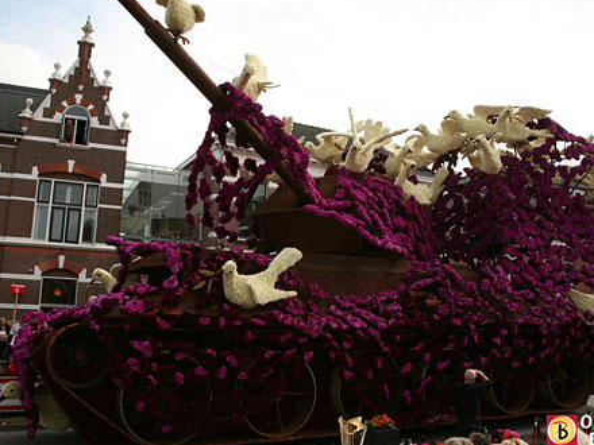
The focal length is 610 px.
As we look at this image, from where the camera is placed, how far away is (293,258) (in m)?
7.00

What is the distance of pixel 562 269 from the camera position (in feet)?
31.6

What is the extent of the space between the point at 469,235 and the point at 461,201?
0.64m

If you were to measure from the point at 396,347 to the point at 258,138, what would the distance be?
3.14 metres

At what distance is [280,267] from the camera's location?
6910 mm

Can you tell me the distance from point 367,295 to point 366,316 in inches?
20.7

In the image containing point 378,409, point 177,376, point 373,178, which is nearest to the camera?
point 177,376

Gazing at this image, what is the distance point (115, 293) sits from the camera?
6835mm

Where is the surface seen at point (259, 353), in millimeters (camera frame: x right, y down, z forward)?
(-406, 1437, 6654)

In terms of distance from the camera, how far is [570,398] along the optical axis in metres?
9.94

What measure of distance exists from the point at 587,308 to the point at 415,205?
10.5 ft

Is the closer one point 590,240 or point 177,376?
point 177,376

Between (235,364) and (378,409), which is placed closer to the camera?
(235,364)

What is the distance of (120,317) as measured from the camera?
6.06m

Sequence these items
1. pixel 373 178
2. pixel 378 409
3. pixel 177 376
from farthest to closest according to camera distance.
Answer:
pixel 373 178 → pixel 378 409 → pixel 177 376

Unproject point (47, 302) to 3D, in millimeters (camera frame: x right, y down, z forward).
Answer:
(-6957, 2242, 16908)

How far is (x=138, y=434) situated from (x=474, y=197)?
650 cm

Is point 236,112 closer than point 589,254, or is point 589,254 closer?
point 236,112

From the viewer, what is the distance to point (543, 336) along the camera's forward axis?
29.5ft

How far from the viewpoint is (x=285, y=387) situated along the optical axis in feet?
23.2

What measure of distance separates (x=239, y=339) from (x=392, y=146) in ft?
17.1

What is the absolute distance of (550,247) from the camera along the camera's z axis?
31.9 feet

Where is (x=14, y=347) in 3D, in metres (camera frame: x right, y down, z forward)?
(-2.86, 1.26, 6.14)
